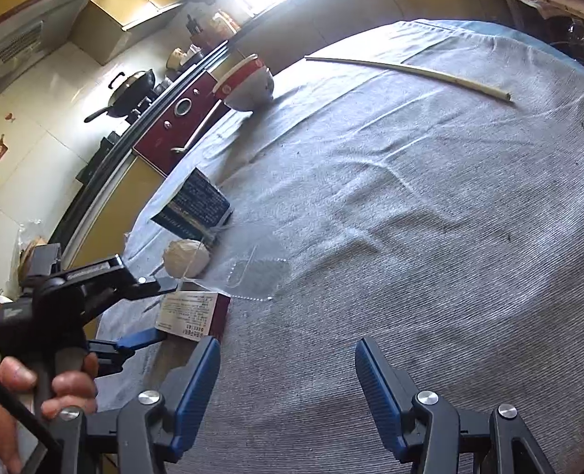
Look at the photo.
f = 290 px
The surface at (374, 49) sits 16.0 inches from the camera.
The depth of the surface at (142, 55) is 57.6 inches.
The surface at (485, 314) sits 4.6 inches from the camera.
